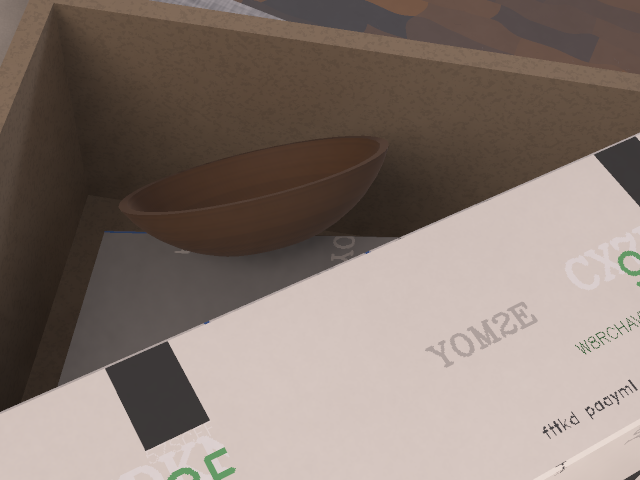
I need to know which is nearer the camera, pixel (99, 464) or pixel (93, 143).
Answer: pixel (99, 464)
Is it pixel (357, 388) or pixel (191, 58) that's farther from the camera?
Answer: pixel (191, 58)
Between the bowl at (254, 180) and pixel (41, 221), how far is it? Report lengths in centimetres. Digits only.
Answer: 8.5
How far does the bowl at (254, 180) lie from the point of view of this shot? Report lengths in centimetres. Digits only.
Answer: 38.1
